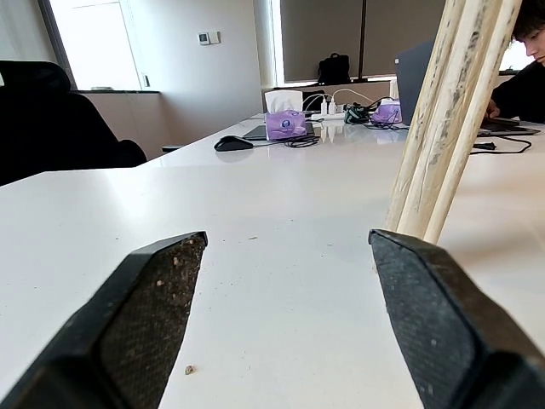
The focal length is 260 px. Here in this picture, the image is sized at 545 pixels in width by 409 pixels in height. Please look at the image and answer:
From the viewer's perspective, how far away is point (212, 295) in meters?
0.20

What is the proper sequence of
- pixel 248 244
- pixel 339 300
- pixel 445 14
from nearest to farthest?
pixel 445 14, pixel 339 300, pixel 248 244

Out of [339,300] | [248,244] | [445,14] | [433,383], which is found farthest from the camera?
[248,244]

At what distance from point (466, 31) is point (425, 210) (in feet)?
0.33

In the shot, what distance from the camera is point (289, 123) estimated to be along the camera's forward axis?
2.415ft

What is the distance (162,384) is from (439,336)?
0.225 feet

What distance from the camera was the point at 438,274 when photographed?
61mm

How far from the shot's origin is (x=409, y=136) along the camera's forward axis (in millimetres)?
174

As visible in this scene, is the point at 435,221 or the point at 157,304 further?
the point at 435,221

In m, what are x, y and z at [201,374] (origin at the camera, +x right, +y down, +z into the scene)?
(-0.042, 0.084, 0.141)

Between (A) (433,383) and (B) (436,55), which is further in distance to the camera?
(B) (436,55)

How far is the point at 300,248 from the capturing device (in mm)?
256

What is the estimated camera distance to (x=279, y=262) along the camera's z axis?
0.771 ft

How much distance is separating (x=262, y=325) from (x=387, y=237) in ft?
0.38

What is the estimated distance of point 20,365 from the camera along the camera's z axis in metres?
0.15

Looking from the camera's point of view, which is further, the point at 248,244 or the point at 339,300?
the point at 248,244

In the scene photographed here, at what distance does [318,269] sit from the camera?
0.735 feet

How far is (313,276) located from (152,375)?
16.5cm

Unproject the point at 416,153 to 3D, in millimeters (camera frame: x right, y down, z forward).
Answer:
(91, -44, 170)

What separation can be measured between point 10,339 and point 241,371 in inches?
6.15

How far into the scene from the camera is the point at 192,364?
5.77 inches

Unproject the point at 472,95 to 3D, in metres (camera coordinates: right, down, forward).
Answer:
(0.105, -0.068, 0.140)
